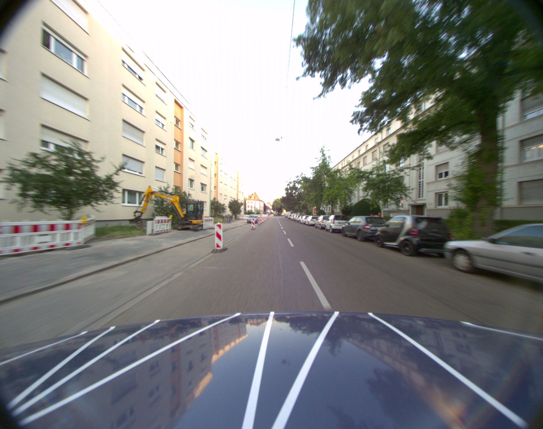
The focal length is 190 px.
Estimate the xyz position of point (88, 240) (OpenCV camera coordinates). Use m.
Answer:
(-8.43, 1.09, 8.72)

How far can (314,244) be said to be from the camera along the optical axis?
9.91 metres

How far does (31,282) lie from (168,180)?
18.2 m

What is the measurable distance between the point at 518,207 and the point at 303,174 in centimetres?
4589

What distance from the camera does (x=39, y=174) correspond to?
8470 mm

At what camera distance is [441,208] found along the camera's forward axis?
20.3 m

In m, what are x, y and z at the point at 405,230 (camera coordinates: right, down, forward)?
(5.05, 0.54, 7.21)

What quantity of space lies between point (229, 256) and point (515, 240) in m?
7.91

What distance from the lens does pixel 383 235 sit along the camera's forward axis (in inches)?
336

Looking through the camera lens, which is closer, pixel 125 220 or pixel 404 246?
pixel 404 246

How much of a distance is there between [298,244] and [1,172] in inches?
565

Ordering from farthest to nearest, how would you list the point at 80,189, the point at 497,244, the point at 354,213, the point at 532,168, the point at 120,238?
the point at 354,213 > the point at 532,168 > the point at 120,238 > the point at 80,189 > the point at 497,244

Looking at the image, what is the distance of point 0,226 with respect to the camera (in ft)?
28.8

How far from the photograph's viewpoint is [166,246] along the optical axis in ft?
30.3

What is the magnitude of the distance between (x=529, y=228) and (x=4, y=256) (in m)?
18.9

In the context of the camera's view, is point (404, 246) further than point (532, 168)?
No

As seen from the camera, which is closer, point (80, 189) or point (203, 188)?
point (80, 189)

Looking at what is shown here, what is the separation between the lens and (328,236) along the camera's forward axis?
1401 centimetres

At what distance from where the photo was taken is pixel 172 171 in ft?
70.9

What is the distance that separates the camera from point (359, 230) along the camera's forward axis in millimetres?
11036

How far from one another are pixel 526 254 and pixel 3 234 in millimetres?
13158

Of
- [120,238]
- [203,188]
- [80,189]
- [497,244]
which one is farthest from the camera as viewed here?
[203,188]

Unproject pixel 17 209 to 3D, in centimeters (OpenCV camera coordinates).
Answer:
(-1246, -36, 931)
